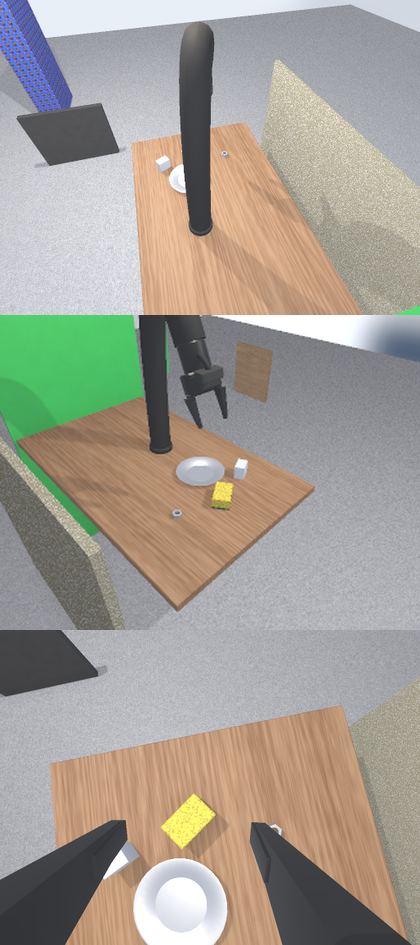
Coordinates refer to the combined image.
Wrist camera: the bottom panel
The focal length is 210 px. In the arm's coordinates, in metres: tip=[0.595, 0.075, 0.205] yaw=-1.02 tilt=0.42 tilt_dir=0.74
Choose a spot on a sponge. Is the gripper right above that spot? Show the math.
Sponge: at (188, 821)
Going straight down, the gripper lands at: (214, 818)
Error right in the picture ≈ -0.043 m
Error up in the picture ≈ -0.005 m
Picture right, in the arm's axes = (cos(yaw), sin(yaw)) = (cos(-1.02), sin(-1.02)) = (0.523, -0.852)
Picture up, in the arm's axes = (-sin(yaw), cos(yaw)) = (0.852, 0.523)
Move = error right · picture right + error up · picture up = -0.043 · (0.523, -0.852) + (-0.005) · (0.852, 0.523) = (-0.027, 0.034) m
Goal = tip + move = (0.595, 0.075) + (-0.027, 0.034) = (0.568, 0.109) m
Distance to move = √((-0.027)² + 0.034²) = 0.043 m
Lined up (within 0.02 m)? 0.043 ≥ 0.02, so no
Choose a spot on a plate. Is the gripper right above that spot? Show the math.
Plate: at (180, 904)
Going straight down, the gripper lands at: (214, 818)
Error right in the picture ≈ -0.060 m
Error up in the picture ≈ -0.160 m
Picture right, in the arm's axes = (cos(yaw), sin(yaw)) = (cos(-1.02), sin(-1.02)) = (0.523, -0.852)
Picture up, in the arm's axes = (-sin(yaw), cos(yaw)) = (0.852, 0.523)
Move = error right · picture right + error up · picture up = -0.060 · (0.523, -0.852) + (-0.160) · (0.852, 0.523) = (-0.168, -0.033) m
Goal = tip + move = (0.595, 0.075) + (-0.168, -0.033) = (0.427, 0.042) m
Distance to move = √((-0.168)² + (-0.033)²) = 0.171 m
Lined up (within 0.02 m)? 0.171 ≥ 0.02, so no
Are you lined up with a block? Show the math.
Block: at (122, 859)
Going straight down, the gripper lands at: (214, 818)
Error right in the picture ≈ -0.154 m
Error up in the picture ≈ -0.073 m
Picture right, in the arm's axes = (cos(yaw), sin(yaw)) = (cos(-1.02), sin(-1.02)) = (0.523, -0.852)
Picture up, in the arm's axes = (-sin(yaw), cos(yaw)) = (0.852, 0.523)
Move = error right · picture right + error up · picture up = -0.154 · (0.523, -0.852) + (-0.073) · (0.852, 0.523) = (-0.143, 0.093) m
Goal = tip + move = (0.595, 0.075) + (-0.143, 0.093) = (0.452, 0.168) m
Distance to move = √((-0.143)² + 0.093²) = 0.171 m
Lined up (within 0.02 m)? 0.171 ≥ 0.02, so no
